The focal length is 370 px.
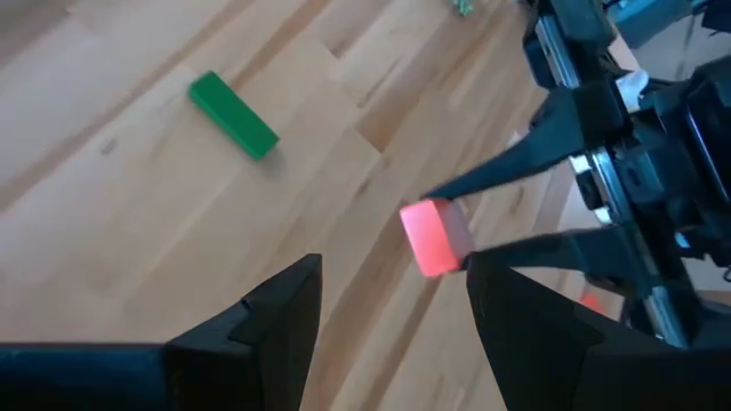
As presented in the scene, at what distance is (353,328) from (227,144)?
19.2cm

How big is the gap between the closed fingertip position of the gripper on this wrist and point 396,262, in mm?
259

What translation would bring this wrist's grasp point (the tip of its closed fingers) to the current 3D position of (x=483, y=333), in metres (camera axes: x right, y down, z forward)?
(0.020, 0.014, -0.013)

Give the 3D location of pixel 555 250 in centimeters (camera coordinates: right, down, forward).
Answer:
(8.2, 1.8, 16.1)

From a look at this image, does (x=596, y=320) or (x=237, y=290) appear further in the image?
(x=237, y=290)

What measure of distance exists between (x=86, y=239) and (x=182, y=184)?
7.0 cm

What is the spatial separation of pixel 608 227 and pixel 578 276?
1.397 feet

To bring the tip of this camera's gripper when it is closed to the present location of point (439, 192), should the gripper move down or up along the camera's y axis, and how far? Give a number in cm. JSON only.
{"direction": "up", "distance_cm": 2.7}

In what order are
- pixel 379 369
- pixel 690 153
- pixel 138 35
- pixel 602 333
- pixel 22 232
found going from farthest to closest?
pixel 379 369 > pixel 138 35 > pixel 22 232 > pixel 690 153 > pixel 602 333

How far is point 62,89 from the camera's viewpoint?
0.811 ft

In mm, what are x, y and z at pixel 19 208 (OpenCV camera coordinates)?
(-217, 0, 228)

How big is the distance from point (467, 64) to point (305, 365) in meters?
0.455

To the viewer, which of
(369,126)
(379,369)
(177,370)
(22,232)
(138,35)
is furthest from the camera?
(369,126)

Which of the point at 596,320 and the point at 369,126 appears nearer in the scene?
the point at 596,320

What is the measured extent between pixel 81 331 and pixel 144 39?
0.212 metres

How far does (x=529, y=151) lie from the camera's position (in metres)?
0.162

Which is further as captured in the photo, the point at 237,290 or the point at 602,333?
the point at 237,290

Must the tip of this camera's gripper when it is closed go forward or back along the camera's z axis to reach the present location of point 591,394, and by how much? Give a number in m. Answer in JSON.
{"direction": "back", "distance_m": 0.051}

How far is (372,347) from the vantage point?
13.36 inches

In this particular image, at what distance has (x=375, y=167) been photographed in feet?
1.210

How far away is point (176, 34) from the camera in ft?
0.950

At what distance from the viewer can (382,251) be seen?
0.359 meters

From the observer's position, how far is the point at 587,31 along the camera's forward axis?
15.2cm

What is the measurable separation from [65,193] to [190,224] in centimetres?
7.8

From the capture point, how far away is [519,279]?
0.087 m

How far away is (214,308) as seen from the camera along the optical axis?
27.7 cm

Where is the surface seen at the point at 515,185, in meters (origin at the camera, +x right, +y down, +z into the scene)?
(0.190, -0.030, 0.476)
